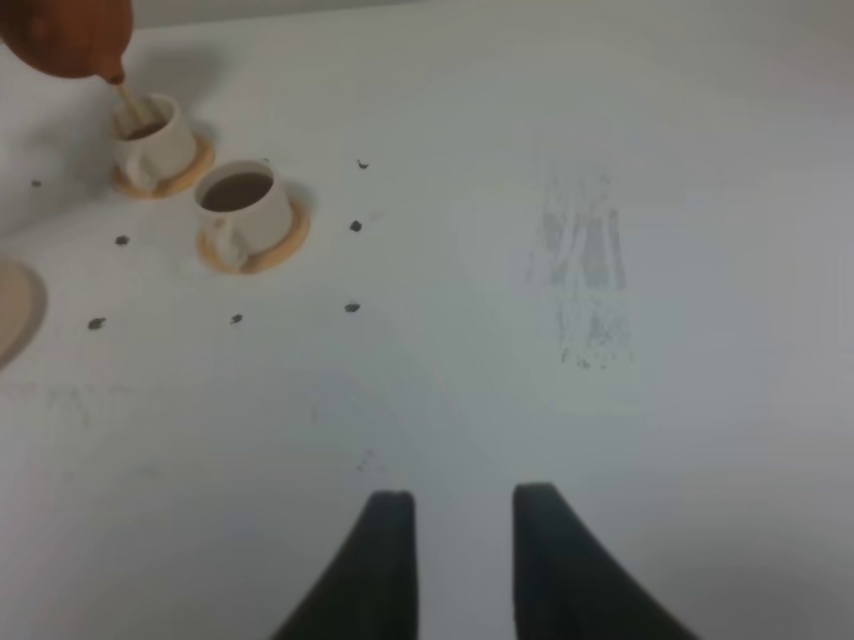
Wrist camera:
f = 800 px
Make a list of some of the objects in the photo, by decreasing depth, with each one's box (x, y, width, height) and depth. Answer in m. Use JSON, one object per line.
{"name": "round wooden coaster", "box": [112, 132, 103, 67], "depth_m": 0.590}
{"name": "white coffee cup", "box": [111, 93, 85, 98], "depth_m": 0.551}
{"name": "round wooden coaster", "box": [196, 199, 114, 76], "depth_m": 0.531}
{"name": "white coffee cup", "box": [193, 160, 101, 108], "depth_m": 0.497}
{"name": "brown teapot", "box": [0, 0, 133, 84], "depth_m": 0.467}

